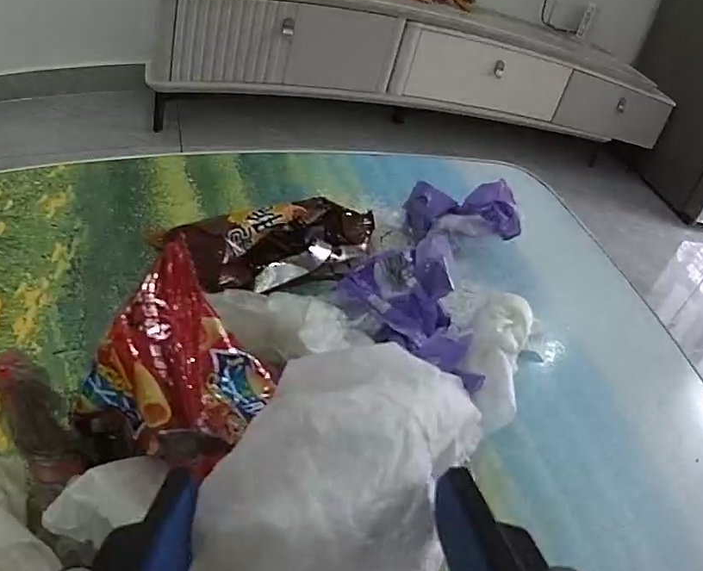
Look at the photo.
Operator: I'd like to know the distance between the spot at (x=334, y=27) and the spot at (x=429, y=400). I need it in m. Answer in JSON.
Robot: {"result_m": 1.31}
Operator: Distance between the spot at (x=501, y=270) and the spot at (x=223, y=112) please
I need it in m. Answer in JSON.
Robot: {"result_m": 1.32}
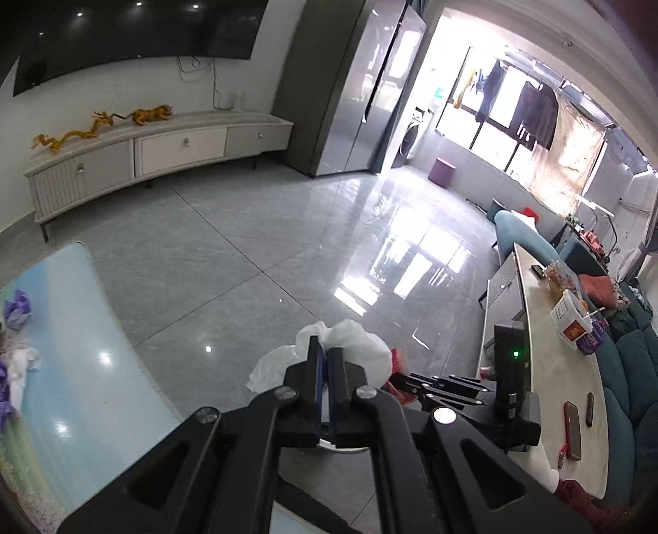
Operator: I'd like to know the distance between the spot at (x=460, y=175) and the spot at (x=511, y=423). I need it in m. Answer in JSON.
Robot: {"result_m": 3.87}
Operator: Distance between the spot at (x=405, y=229) and the spot at (x=485, y=248) please
I need it in m. Answer in JSON.
Robot: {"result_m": 1.03}
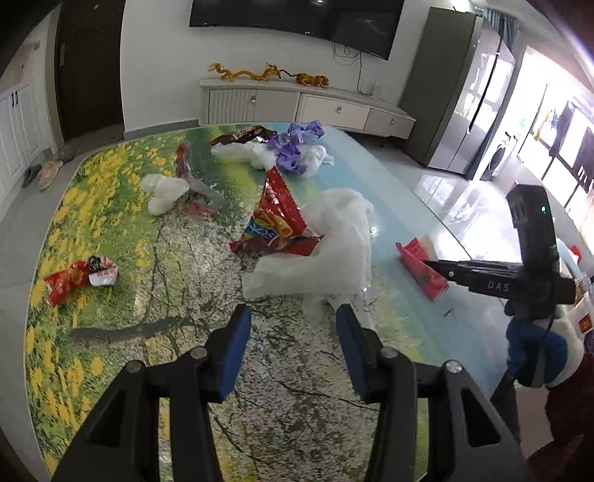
Operator: I'd like to know the distance between the spot at (x=404, y=72) and the spot at (x=377, y=62). I need it in m. Answer in JSON.
Robot: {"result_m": 0.38}
Operator: Distance between the spot at (x=439, y=223) and the spot at (x=395, y=149) please
I need it in m. Answer in JSON.
Robot: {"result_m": 2.01}
